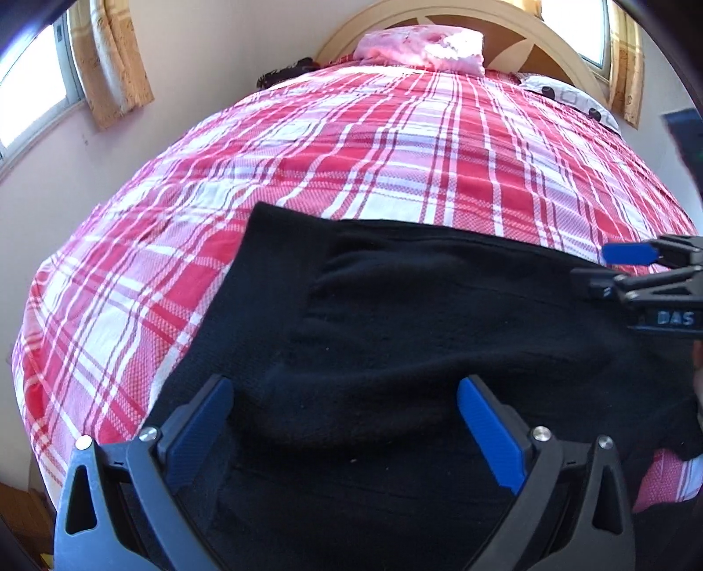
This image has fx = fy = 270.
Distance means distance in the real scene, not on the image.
Please determine how far apart the spot at pixel (282,505) and the spot at pixel (377,186) are. Answer in a sentence. Answer: As the crow flies, the spot at pixel (282,505) to the spot at pixel (377,186) is 21.8 centimeters.
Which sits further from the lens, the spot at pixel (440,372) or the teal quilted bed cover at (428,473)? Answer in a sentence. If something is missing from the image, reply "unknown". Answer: unknown
